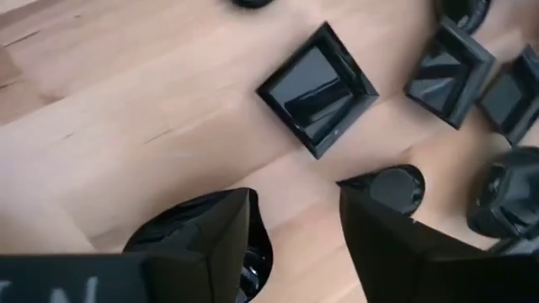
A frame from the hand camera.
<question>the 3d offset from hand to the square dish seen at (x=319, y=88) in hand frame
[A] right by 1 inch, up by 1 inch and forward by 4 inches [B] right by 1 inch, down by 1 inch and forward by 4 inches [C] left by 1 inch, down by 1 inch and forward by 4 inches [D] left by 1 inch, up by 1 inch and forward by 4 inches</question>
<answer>A</answer>
